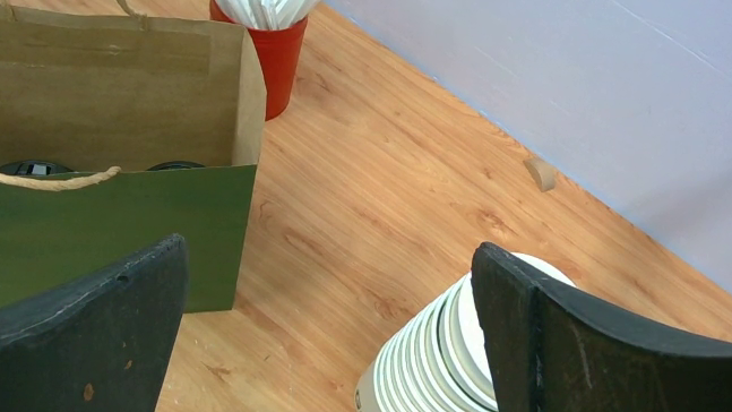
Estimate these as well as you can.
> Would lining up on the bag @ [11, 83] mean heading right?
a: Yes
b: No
b
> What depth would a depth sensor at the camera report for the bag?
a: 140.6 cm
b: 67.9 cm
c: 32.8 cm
c
